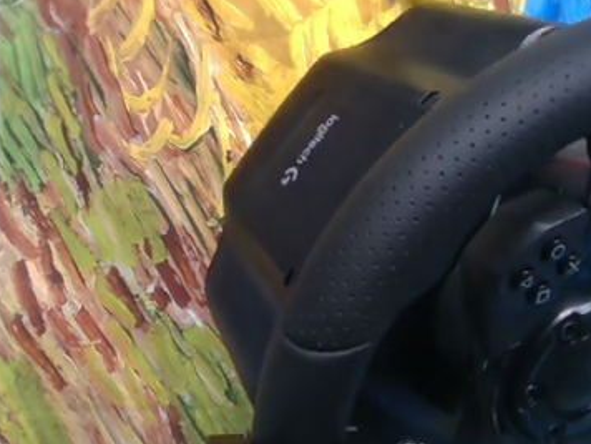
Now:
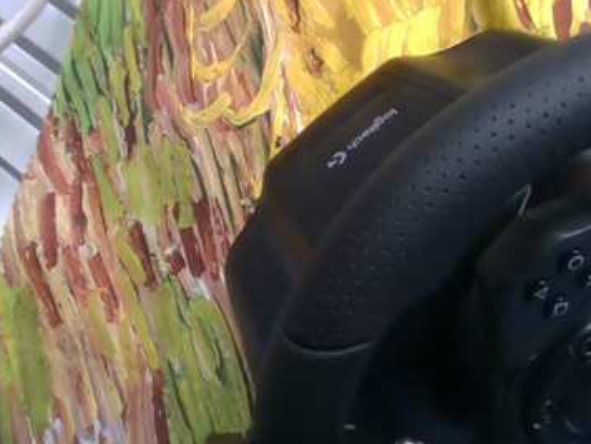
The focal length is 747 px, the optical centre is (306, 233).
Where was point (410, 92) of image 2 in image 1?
[350, 94]
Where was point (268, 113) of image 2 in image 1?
[212, 130]
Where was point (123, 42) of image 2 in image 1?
[50, 91]
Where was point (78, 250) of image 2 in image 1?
[62, 309]
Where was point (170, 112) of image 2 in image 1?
[115, 151]
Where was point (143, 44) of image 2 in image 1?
[70, 88]
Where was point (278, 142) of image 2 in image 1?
[228, 156]
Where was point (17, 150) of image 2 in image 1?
out of view
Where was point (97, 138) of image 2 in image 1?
[50, 194]
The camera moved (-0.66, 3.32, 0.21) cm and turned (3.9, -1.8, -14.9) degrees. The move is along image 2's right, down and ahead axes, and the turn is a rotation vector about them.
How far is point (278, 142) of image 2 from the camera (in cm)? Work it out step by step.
Same point in image 1: (228, 156)
Lens distortion: small
Corrected for the turn = (228, 156) rotated by (-3.9, 1.8, 14.9) degrees = (267, 192)
Disparity in y = 192 - 142 = 50 px
Pixels from centre = 192 - 233 = -41 px
Depth = (focal length * move down - pixels from centre * move ahead) / disparity = (747 * 3.32 - (-41) * 0.21) / 50 = (2480.04 - (-8.61)) / 50 = 2488.65 / 50 = 49.8 cm
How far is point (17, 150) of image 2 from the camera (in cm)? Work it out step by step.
Same point in image 1: out of view, so can't triangulate
Estimated depth ~ 51.8 cm
